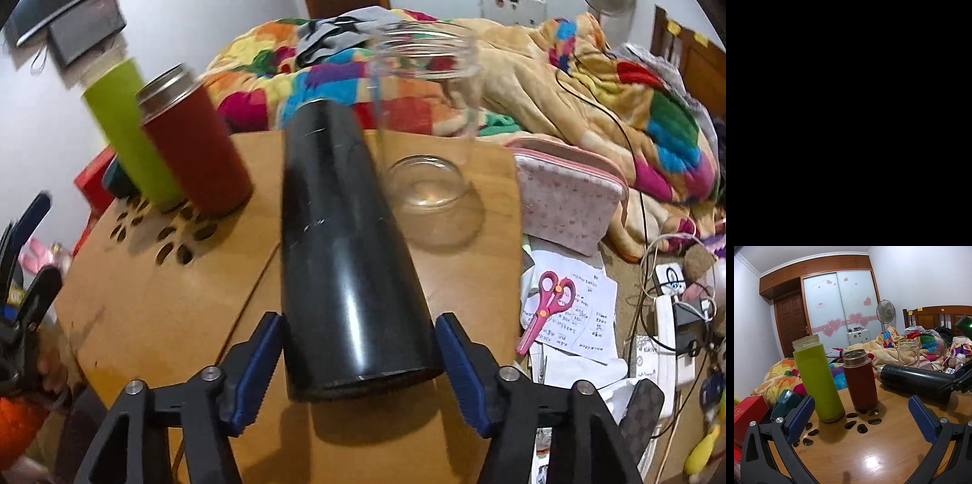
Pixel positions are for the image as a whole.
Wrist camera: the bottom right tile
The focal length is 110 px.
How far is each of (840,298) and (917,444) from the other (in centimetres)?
238.3

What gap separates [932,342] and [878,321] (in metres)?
1.799

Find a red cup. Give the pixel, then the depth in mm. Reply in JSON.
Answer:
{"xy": [860, 381], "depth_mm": 215}

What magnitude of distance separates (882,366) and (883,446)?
0.208 meters

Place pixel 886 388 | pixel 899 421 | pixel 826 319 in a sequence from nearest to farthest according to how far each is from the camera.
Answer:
pixel 899 421 < pixel 886 388 < pixel 826 319

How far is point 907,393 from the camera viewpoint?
0.254 metres

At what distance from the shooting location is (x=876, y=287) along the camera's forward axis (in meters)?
2.022

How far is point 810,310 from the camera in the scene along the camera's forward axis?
1920mm

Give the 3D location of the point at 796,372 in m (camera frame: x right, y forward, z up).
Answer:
(-0.515, 0.925, -0.063)

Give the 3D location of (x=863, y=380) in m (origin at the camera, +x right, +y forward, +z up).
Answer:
(0.020, 0.216, -0.031)

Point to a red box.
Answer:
(744, 416)

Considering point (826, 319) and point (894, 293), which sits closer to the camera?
point (894, 293)

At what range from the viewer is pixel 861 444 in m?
0.154

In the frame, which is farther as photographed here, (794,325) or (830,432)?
(794,325)

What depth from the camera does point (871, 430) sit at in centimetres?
18.0

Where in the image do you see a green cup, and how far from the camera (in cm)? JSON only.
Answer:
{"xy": [818, 381], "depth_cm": 19.5}

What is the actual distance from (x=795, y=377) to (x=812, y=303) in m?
1.906

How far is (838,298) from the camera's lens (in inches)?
77.29

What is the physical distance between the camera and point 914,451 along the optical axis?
0.112 metres

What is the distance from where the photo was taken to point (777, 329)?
2287mm
